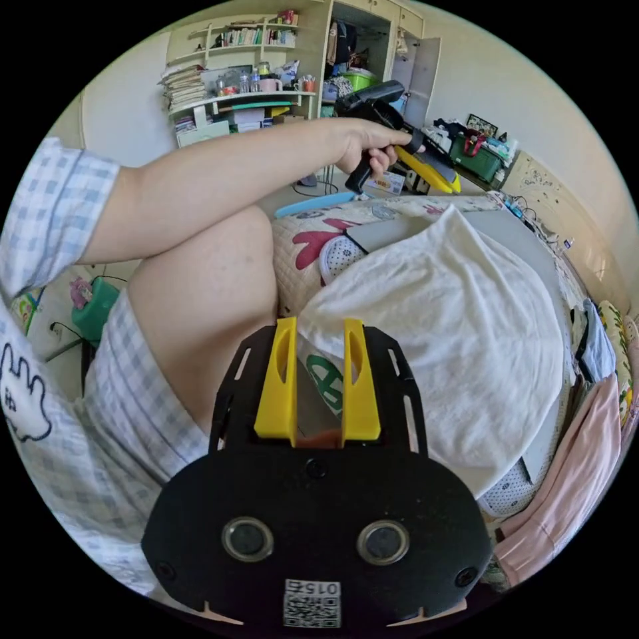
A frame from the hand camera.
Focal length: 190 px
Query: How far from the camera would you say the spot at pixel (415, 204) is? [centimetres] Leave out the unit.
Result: 47.1
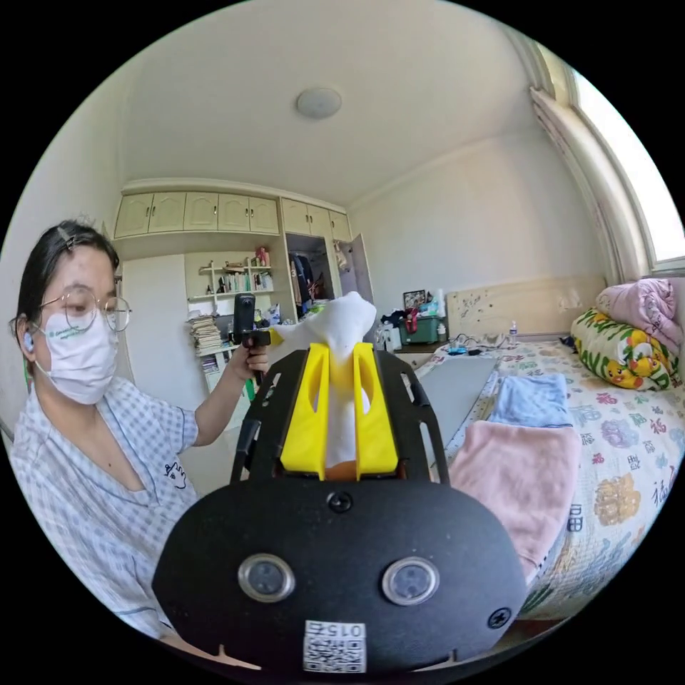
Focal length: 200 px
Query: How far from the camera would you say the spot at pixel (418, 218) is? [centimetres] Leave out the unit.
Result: 305.5
